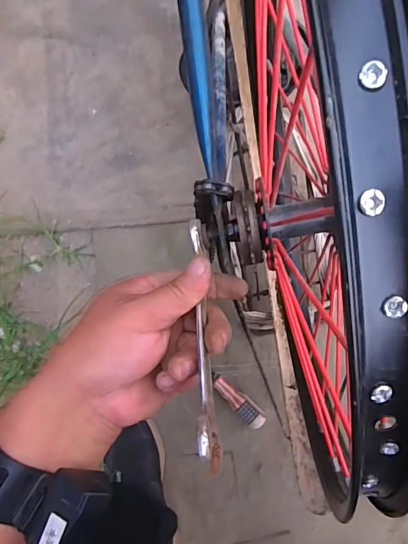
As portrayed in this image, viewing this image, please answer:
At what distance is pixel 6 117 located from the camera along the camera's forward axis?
852mm

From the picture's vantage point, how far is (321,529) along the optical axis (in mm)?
640

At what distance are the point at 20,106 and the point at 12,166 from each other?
11.0cm

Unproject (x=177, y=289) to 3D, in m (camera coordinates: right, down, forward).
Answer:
(-0.015, 0.017, 0.275)

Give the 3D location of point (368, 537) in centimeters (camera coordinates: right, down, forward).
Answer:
(28.3, 45.9, 62.5)

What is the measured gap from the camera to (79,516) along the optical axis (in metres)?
0.216

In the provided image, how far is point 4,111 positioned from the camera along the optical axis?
0.856 metres

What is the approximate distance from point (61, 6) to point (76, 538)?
3.001 feet

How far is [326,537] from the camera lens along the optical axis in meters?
0.636

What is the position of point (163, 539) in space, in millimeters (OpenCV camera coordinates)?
(-62, 434, 613)

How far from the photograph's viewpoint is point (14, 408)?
0.259 meters

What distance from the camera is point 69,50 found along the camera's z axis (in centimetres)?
86.8

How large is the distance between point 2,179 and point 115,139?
0.223 metres

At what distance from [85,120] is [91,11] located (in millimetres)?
205

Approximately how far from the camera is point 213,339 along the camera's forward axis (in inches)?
10.45

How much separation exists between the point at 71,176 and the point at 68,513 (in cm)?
69.7

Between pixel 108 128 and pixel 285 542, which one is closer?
pixel 285 542

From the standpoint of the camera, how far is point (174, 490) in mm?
699

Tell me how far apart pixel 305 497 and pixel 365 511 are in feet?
0.823
